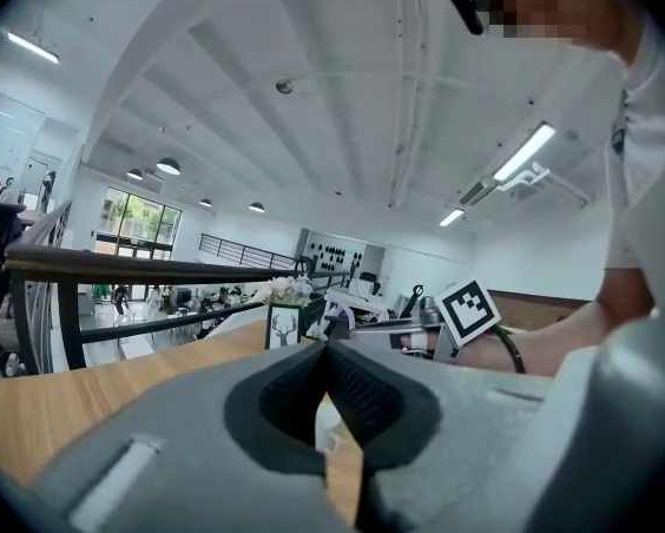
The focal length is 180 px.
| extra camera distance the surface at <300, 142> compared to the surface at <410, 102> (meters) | 1.95 |
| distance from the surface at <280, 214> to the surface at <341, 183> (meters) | 2.47 |
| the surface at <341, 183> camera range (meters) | 5.35 |
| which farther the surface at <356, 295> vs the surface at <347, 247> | surface at <347, 247> |
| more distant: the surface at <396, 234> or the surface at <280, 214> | surface at <280, 214> |
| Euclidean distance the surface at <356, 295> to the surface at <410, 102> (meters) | 2.84 |
